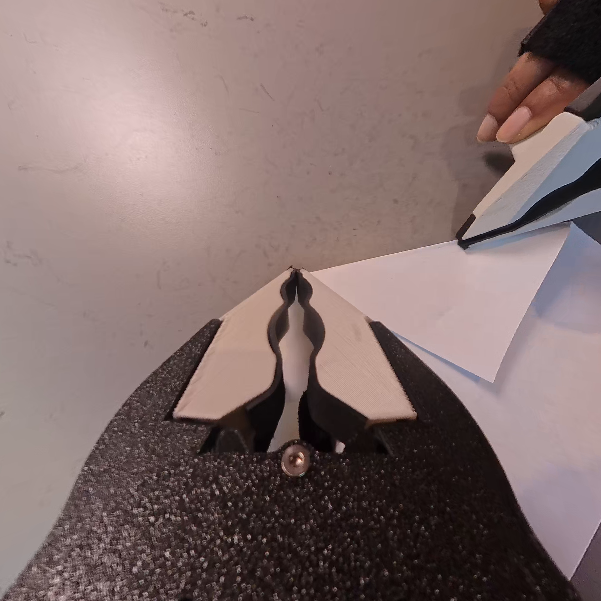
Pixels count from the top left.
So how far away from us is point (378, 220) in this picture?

Point (378, 220) sits 0.159 m from the camera.

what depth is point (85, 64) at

The distance between the camera and point (85, 64) comes out to 0.167 m.

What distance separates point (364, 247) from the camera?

Seen from the camera, point (364, 247) lies at a depth of 0.157 m.

